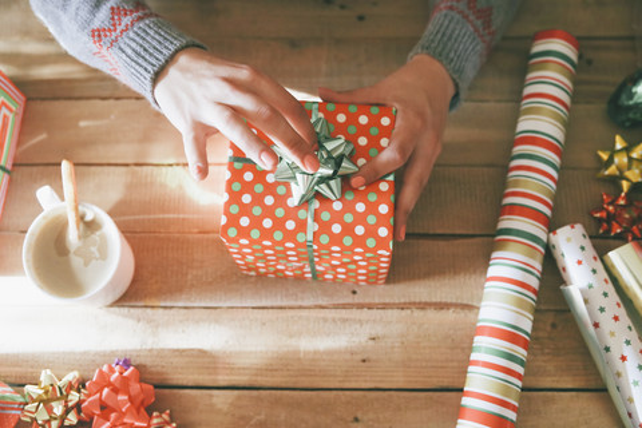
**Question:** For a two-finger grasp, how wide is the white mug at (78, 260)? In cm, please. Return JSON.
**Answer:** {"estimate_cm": 10}

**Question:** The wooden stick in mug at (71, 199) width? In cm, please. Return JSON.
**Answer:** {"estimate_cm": 1}

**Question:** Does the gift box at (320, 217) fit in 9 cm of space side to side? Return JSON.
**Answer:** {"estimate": false}

